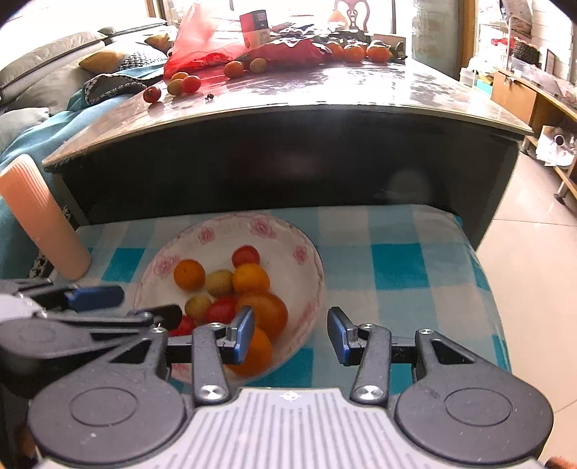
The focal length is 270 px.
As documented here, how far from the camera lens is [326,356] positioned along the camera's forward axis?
0.685 feet

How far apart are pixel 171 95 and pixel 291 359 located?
401 millimetres

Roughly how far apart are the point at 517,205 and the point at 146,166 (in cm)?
110.4

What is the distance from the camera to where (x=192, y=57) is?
1.706ft

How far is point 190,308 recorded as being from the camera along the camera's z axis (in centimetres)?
22.2

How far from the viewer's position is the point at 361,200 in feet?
0.980

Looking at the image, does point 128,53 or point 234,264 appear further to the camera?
point 128,53

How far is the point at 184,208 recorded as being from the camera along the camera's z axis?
12.99 inches

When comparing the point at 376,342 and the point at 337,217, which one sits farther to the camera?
the point at 337,217

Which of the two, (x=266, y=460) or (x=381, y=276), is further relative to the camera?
(x=381, y=276)

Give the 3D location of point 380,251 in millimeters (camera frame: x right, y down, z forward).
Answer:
(94, 2, 269)

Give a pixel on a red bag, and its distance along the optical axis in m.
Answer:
(202, 47), 0.503 m

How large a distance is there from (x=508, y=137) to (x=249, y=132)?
0.892 ft

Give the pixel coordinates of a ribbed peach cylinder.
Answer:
[40,224]

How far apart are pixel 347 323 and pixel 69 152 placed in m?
0.383

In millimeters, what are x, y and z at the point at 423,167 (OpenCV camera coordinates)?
(143, -89, 253)

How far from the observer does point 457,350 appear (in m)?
0.070

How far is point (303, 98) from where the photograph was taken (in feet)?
0.710

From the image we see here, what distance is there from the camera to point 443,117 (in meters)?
0.198
